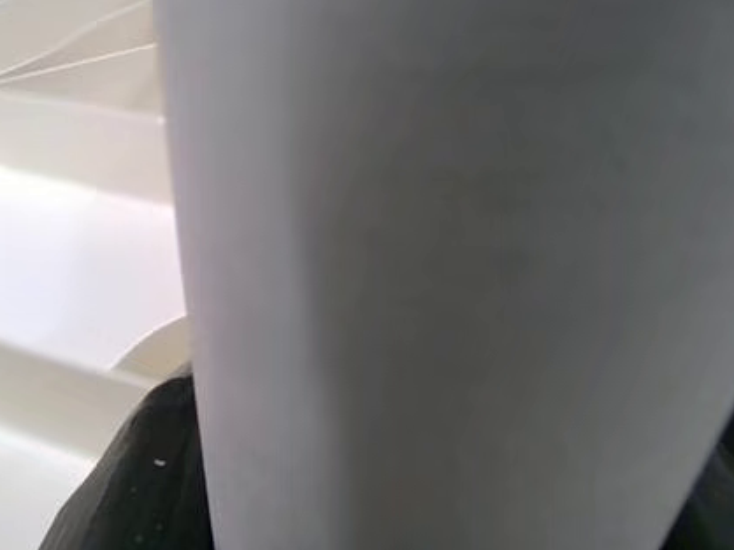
What's the camera depth reading for point (364, 127)?
A) 47 mm
B) 22 mm
C) 102 mm
D) 223 mm
A)
From where this photo was taken, how far away is point (492, 174)?
A) 46 mm
B) 99 mm
C) 22 mm
A)
Please tell me the depth of point (705, 129) as seen from the camera.
A) 46 mm
B) 160 mm
C) 86 mm
D) 297 mm
A)
Distance of point (425, 208) from camera < 100 mm?
A) No
B) Yes
B)
Let me check the distance from point (705, 129) to point (227, 485).
A) 62 mm
B) 31 mm
C) 44 mm
D) 87 mm
C)
